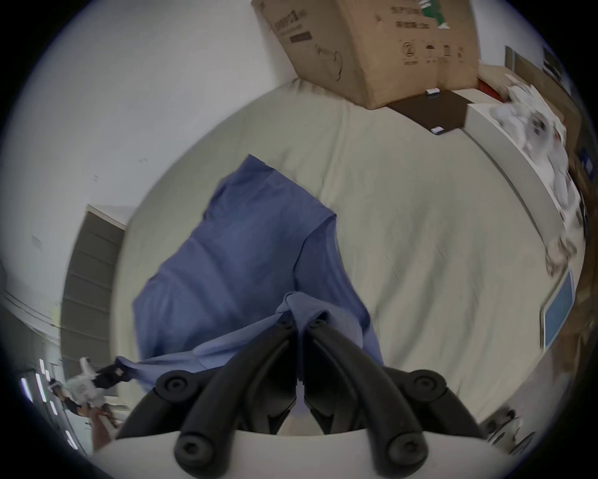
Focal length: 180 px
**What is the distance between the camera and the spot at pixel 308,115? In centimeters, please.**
41.0

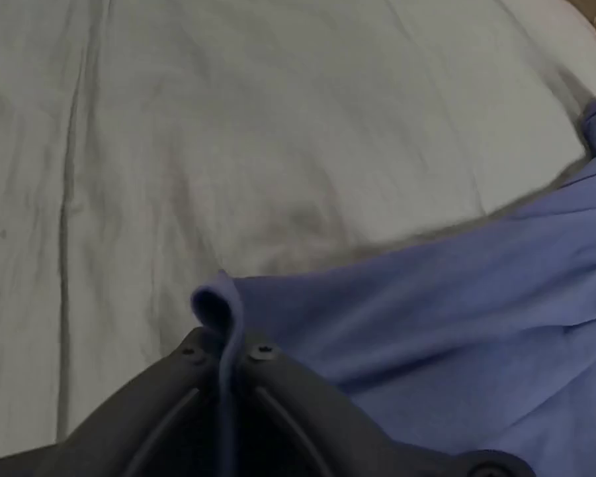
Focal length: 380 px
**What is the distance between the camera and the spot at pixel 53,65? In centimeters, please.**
20.5

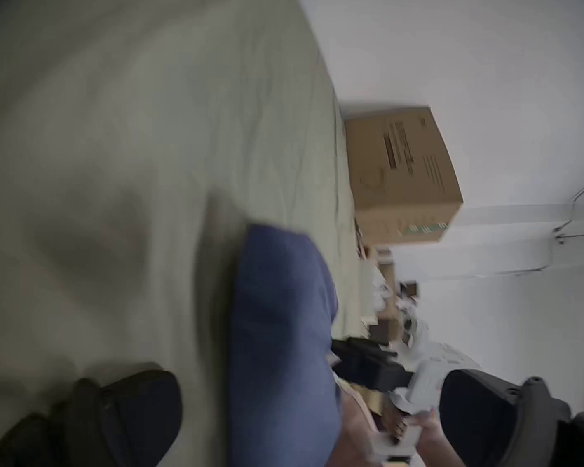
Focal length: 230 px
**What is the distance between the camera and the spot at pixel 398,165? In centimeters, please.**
100.4

